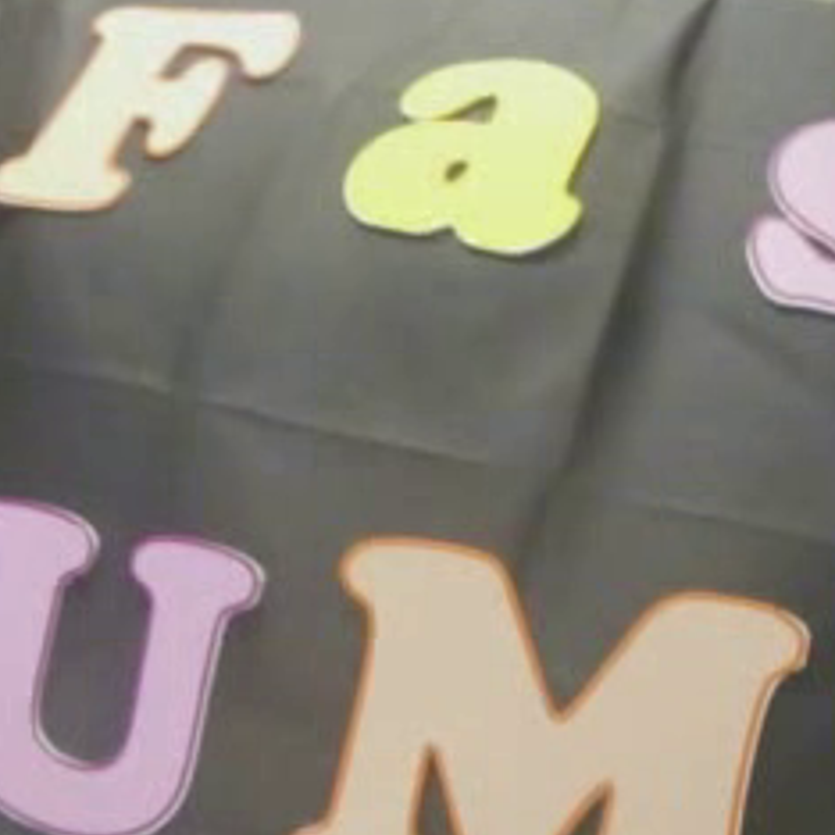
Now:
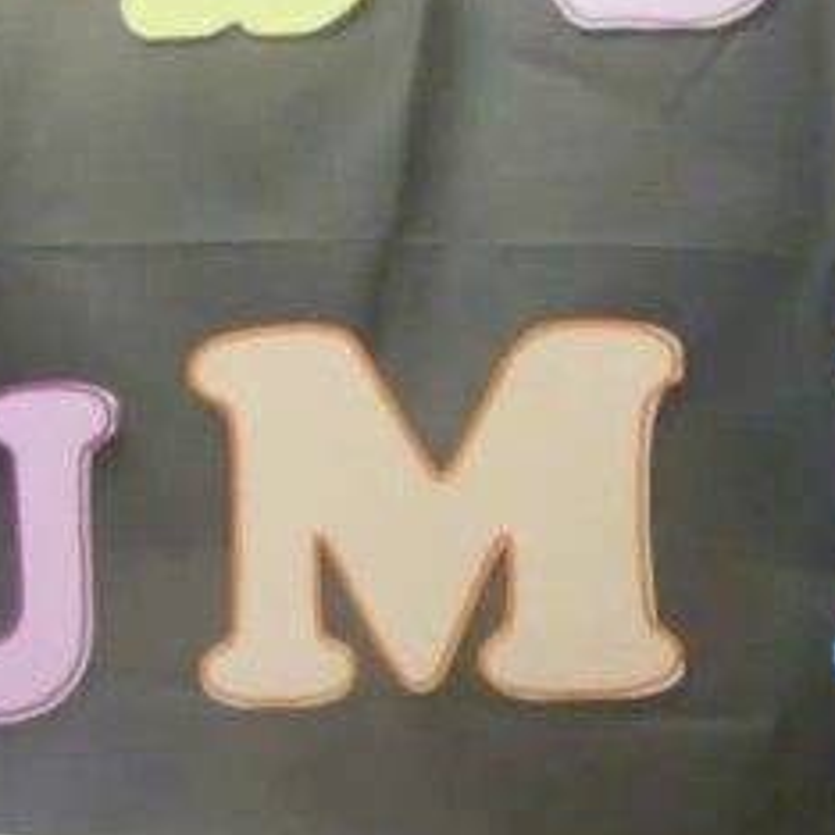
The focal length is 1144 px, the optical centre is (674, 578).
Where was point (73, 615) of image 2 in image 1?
[175, 762]
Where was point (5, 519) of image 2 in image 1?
[130, 656]
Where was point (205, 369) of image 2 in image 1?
[356, 565]
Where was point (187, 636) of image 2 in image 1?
[282, 810]
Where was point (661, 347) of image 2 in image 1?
[790, 634]
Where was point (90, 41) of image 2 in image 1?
[309, 210]
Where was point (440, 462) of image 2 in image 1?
[561, 701]
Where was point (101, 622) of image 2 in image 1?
[201, 776]
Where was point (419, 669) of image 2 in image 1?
out of view
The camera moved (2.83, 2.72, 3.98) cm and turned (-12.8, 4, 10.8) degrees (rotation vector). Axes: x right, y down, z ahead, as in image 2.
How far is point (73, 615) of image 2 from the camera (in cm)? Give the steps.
Match in image 1: (175, 762)
Lens distortion: too large to triangulate
Depth by eye ≈ 78.5 cm
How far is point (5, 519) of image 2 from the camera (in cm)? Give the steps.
Match in image 1: (130, 656)
Lens distortion: too large to triangulate
Depth by eye ≈ 77.7 cm
